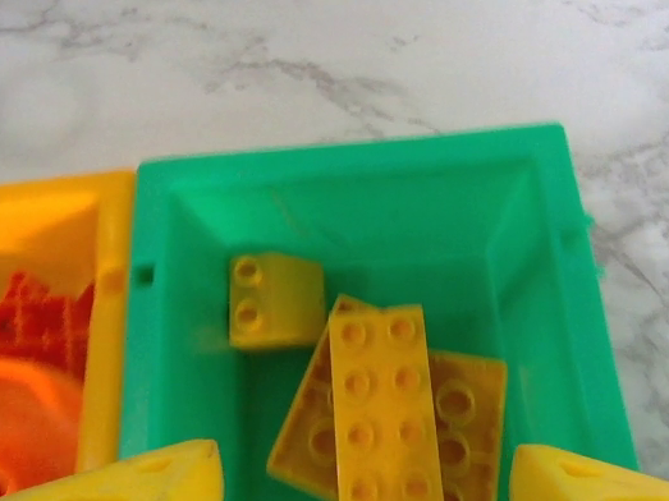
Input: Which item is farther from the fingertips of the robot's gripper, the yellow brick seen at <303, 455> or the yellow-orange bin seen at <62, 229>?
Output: the yellow-orange bin
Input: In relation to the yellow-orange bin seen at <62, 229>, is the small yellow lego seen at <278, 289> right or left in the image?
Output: right
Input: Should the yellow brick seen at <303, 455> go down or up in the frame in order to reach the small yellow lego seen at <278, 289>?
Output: up
